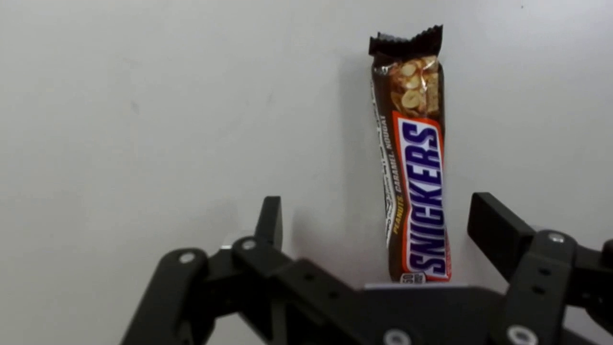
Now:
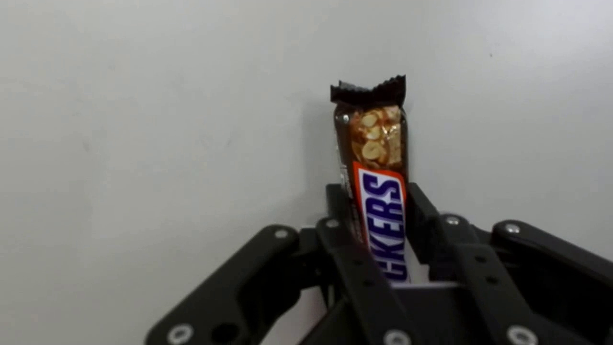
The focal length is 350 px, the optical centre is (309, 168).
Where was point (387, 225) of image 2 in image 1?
[426, 171]
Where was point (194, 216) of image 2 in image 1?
[237, 172]
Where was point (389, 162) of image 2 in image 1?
[427, 110]
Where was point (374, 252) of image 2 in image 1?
[413, 198]
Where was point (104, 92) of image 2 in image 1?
[149, 52]
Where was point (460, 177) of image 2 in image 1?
[491, 129]
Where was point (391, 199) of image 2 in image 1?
[429, 147]
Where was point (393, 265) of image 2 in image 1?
[431, 210]
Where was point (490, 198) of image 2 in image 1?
[519, 149]
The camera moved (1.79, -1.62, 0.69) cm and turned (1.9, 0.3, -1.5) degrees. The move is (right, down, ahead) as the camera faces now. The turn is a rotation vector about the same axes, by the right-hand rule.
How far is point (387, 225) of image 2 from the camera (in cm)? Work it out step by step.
Match in image 1: (426, 171)
Lens distortion: small
Without the rotation = (426, 171) rotated by (-1.9, -0.3, 1.5) degrees = (424, 186)
Shift in y = 186 - 225 = -39 px
Pixels from centre = 186 - 168 = 18 px
Depth = (focal length * move down - pixels from centre * move ahead) / shift = (350 * (-1.62) - 18 * 0.69) / (-39) = (-567 - 12.42) / (-39) = -579.42 / (-39) = 14.9 cm
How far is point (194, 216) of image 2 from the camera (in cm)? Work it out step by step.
Match in image 1: (237, 172)
Lens distortion: small
Without the rotation = (237, 172) rotated by (-1.9, -0.3, 1.5) degrees = (235, 182)
Shift in x = 235 - 194 = 41 px
Pixels from centre = 235 - 309 = -74 px
Depth = (focal length * move right - pixels from centre * move ahead) / shift = (350 * 1.79 - (-74) * 0.69) / 41 = (626.5 - (-51.06)) / 41 = 677.56 / 41 = 16.5 cm
